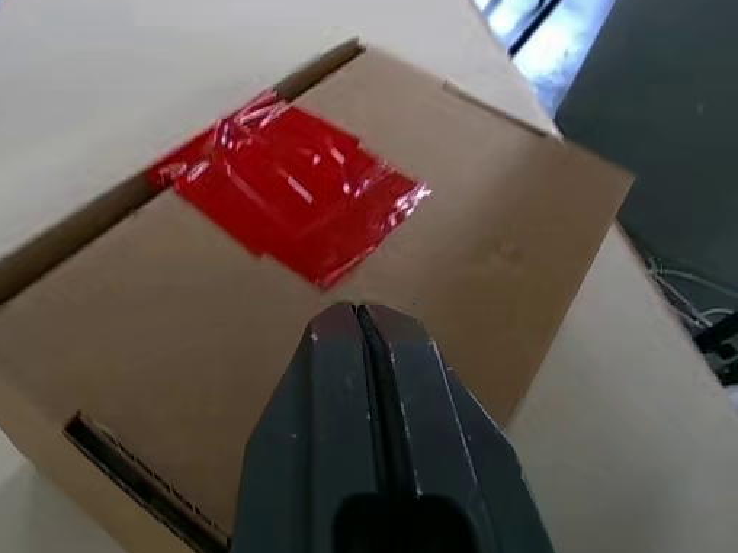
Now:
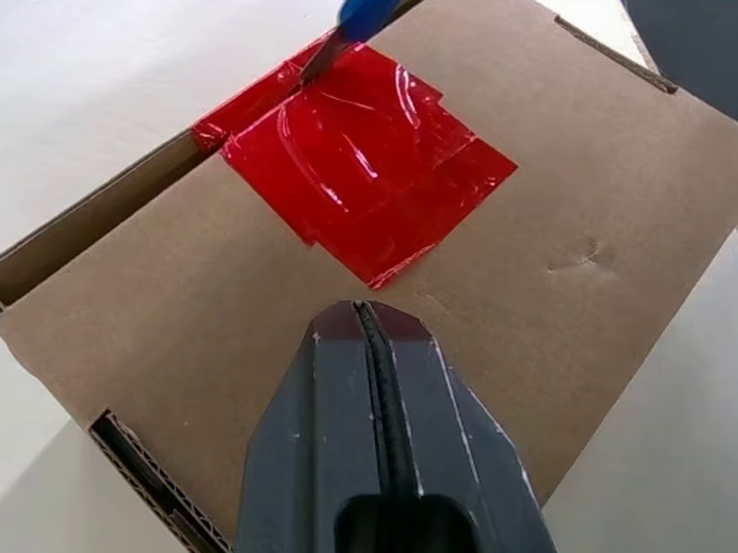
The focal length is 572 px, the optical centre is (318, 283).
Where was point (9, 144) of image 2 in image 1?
out of view
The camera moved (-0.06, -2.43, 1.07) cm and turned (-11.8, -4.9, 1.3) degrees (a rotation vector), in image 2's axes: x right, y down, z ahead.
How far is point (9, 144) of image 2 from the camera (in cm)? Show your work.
Match in image 1: out of view, so can't triangulate
Depth ≈ 19.0 cm
